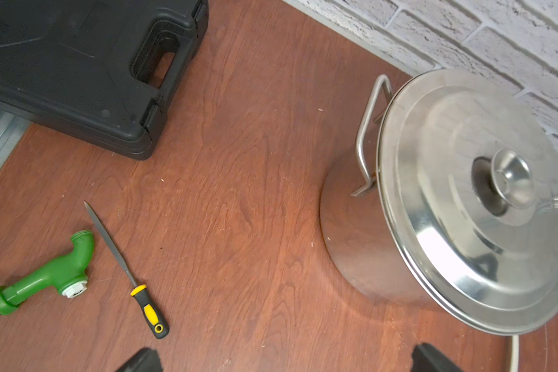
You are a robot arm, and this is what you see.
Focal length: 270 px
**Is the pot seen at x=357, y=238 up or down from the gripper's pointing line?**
down

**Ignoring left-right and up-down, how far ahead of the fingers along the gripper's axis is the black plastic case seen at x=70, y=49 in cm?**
approx. 24.7 cm

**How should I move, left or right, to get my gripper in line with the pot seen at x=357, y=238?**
right

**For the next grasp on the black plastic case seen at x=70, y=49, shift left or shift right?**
left

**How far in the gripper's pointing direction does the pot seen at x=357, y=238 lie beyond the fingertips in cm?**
approx. 18.5 cm

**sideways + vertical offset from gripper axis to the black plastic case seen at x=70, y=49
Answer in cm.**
left: 22.3 cm, up: 9.6 cm

